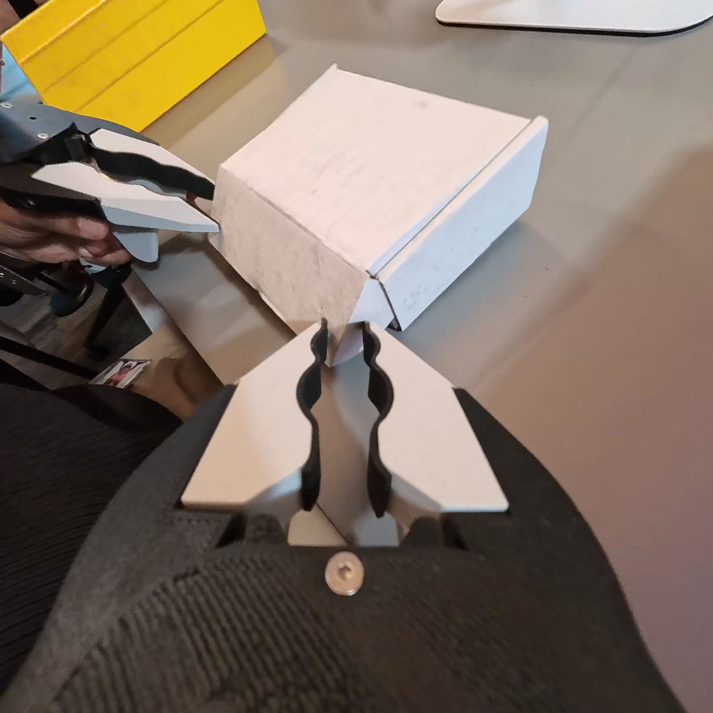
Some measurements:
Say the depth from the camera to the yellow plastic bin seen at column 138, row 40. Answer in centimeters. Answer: Around 34.3 centimeters.
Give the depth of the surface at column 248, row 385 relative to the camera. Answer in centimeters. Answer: Roughly 9.3 centimeters from the viewpoint.
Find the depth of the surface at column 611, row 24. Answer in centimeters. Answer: Approximately 24.1 centimeters.
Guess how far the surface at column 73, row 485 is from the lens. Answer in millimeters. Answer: About 204 millimeters.
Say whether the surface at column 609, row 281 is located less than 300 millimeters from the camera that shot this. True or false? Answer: true
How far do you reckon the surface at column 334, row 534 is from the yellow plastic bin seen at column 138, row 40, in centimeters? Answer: Roughly 53.0 centimeters in a straight line.
